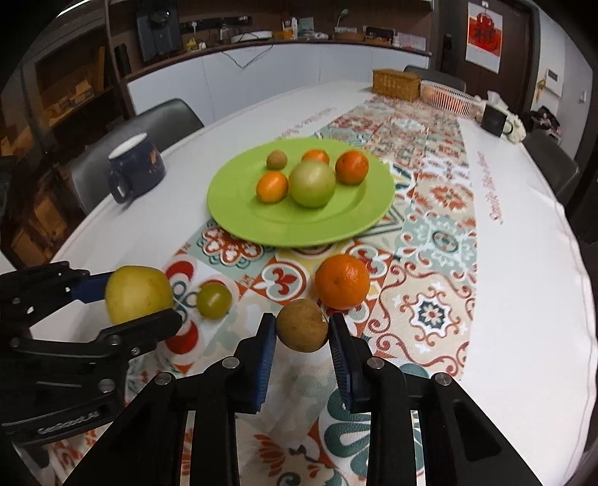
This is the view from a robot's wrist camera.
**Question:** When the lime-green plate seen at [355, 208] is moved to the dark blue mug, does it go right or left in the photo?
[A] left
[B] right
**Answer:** [A] left

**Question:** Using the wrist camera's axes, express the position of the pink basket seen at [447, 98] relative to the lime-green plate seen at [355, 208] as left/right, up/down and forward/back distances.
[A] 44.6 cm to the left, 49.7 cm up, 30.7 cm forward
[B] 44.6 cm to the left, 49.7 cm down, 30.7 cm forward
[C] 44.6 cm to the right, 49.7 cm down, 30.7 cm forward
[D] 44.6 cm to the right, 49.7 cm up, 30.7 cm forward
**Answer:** [D] 44.6 cm to the right, 49.7 cm up, 30.7 cm forward

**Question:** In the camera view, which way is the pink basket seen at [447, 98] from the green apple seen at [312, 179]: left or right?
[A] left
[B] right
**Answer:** [B] right

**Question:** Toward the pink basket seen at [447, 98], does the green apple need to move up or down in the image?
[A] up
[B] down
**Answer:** [A] up

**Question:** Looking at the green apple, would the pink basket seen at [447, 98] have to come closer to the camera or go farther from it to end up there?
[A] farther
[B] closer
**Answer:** [B] closer

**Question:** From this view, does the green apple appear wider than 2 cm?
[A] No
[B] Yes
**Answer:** [B] Yes

